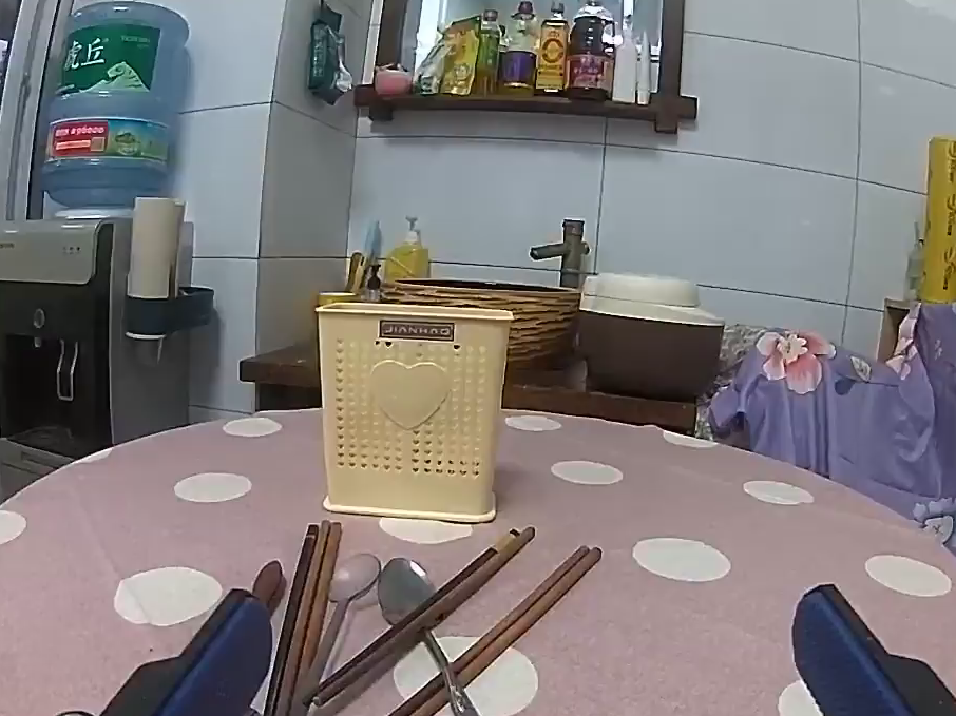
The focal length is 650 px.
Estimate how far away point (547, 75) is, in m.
1.257
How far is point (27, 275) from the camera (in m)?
0.855
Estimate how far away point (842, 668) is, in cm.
8.7
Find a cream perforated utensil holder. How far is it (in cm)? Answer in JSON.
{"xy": [409, 380], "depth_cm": 45.2}
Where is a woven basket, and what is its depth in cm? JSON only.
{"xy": [543, 313], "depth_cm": 107.7}
